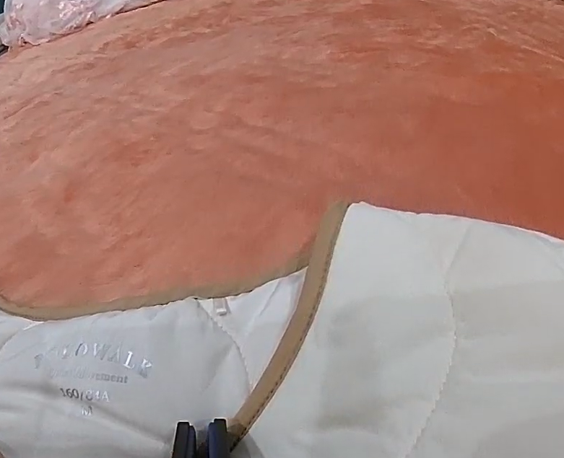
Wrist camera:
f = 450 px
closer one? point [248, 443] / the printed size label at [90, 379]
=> Point [248, 443]
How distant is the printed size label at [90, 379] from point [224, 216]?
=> 3.3 inches
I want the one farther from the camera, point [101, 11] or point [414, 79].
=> Point [101, 11]
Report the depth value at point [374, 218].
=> 5.8 inches
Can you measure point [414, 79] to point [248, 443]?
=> 9.3 inches
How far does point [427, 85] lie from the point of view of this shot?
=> 9.9 inches
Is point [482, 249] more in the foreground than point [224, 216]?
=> Yes
